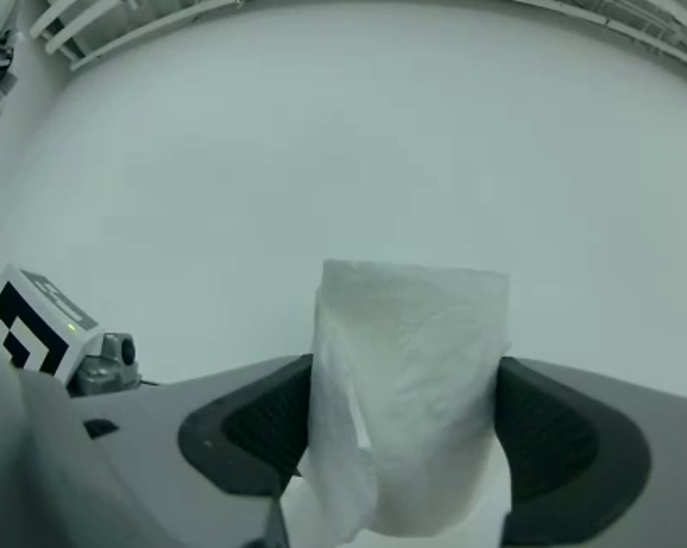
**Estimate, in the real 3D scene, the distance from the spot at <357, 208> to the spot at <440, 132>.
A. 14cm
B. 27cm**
B

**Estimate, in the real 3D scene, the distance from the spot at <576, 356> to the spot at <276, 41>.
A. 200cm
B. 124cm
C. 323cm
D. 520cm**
B

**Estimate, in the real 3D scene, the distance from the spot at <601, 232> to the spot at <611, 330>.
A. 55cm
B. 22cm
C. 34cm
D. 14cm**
B

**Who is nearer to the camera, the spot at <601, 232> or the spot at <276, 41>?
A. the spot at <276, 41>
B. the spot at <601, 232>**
B

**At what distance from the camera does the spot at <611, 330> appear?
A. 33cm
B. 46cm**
A

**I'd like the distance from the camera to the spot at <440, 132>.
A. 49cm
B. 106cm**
A

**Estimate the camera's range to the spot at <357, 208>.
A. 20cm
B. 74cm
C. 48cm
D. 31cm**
C

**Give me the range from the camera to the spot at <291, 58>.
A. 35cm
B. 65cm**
B

